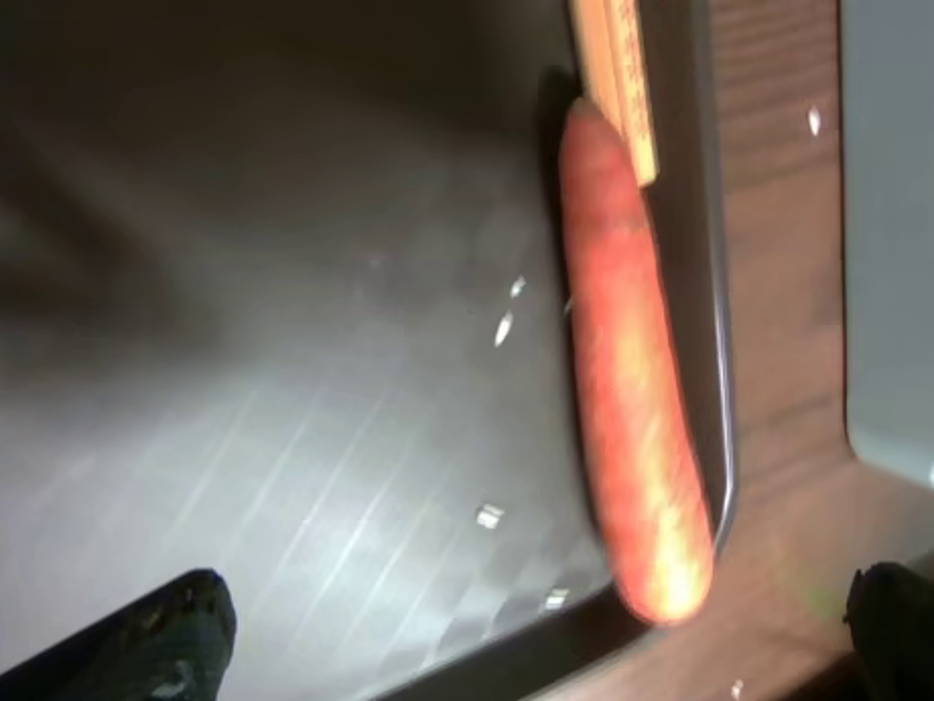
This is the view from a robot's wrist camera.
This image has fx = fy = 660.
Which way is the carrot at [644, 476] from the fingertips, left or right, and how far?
Roughly 26 mm to the right.

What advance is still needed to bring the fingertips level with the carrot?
Looks like 64 mm.

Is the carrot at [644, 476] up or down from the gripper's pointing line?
Shift down.

